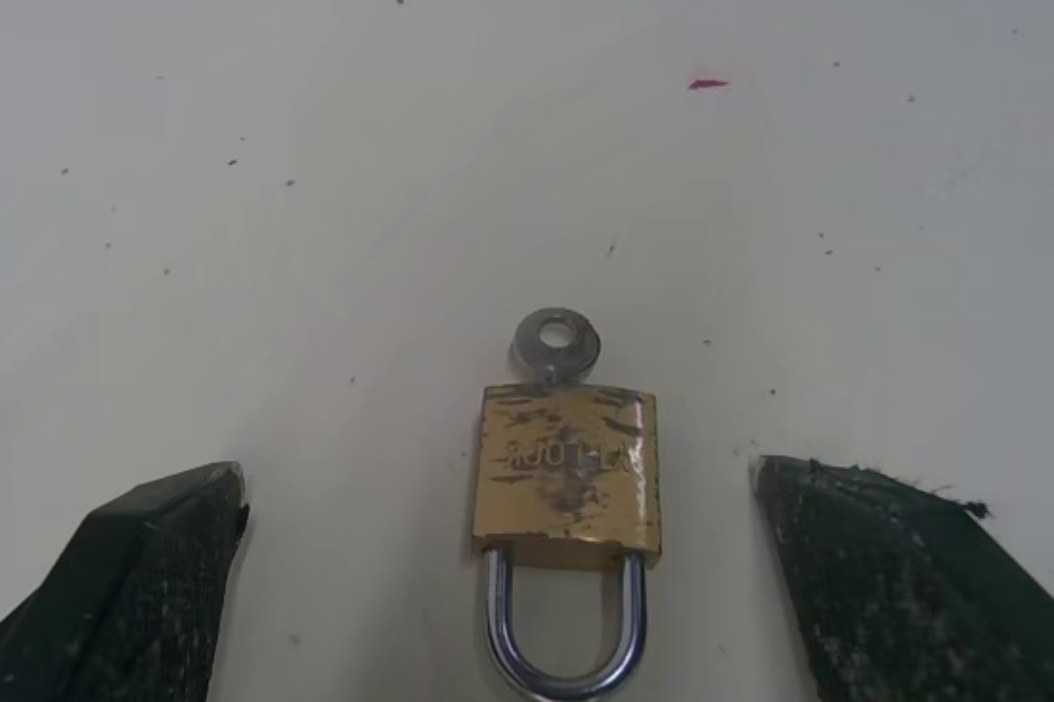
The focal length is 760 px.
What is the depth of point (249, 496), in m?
0.113
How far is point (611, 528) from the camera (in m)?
0.092
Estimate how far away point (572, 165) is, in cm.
13.8
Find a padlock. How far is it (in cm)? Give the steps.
Location: (567, 479)
Endpoints: (475, 507), (658, 507)
Size in the image = 658 - 475 = 183 px
Physical size ~ 2.3 cm
Distance = focal length * physical size / size in the image = 760 * 2.3 / 183 = 9.6 cm
